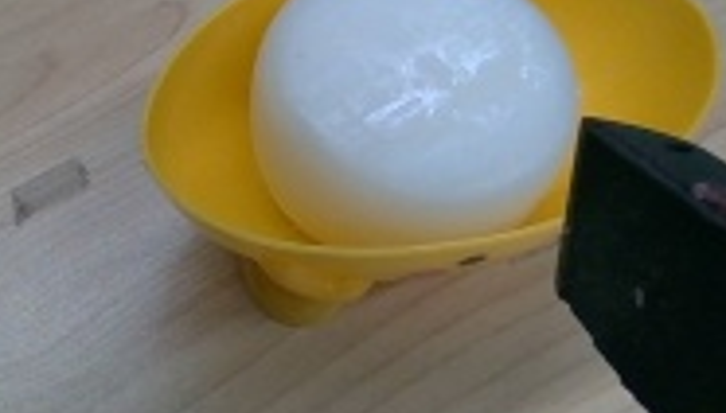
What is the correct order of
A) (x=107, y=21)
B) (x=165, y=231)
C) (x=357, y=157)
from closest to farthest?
(x=357, y=157) < (x=165, y=231) < (x=107, y=21)

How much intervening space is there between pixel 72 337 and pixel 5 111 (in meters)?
0.068

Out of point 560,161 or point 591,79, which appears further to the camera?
point 591,79

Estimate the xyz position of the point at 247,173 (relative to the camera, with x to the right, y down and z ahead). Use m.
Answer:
(-0.026, -0.007, 0.187)

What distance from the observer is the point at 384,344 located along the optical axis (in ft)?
0.694

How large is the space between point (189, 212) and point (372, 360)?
0.233 feet

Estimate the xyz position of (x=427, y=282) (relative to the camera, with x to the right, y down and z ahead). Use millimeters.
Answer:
(15, 18, 221)

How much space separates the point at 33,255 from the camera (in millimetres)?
203

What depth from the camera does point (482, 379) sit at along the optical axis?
21.3cm

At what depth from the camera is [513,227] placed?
176mm

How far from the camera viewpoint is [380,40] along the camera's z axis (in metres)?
0.171

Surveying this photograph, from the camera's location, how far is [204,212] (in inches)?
6.20

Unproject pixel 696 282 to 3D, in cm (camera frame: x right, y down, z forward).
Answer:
(2.9, 0.7, 8.5)

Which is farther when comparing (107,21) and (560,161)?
(107,21)

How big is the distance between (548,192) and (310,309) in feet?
0.199

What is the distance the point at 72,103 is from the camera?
0.735 feet

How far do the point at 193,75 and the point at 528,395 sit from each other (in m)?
0.108

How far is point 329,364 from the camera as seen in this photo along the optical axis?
0.679 ft

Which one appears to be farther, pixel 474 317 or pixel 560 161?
pixel 474 317

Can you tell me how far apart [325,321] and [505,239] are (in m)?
0.061

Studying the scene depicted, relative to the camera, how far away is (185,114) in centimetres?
17.8

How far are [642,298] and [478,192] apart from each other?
0.249 ft

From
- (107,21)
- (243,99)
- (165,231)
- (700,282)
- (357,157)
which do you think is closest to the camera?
(700,282)
